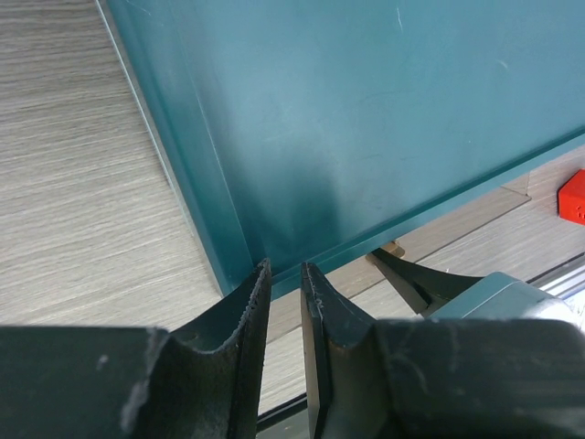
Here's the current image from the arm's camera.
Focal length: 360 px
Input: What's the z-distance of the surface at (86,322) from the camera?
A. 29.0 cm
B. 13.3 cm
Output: A.
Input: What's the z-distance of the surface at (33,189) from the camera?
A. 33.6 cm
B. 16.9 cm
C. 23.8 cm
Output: C.
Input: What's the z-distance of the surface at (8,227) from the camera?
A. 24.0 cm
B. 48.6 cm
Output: A.
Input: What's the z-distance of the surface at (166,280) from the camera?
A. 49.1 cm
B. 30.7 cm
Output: B.
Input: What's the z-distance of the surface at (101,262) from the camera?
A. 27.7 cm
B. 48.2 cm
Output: A.
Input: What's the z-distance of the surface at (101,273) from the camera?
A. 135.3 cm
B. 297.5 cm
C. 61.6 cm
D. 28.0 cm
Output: D.
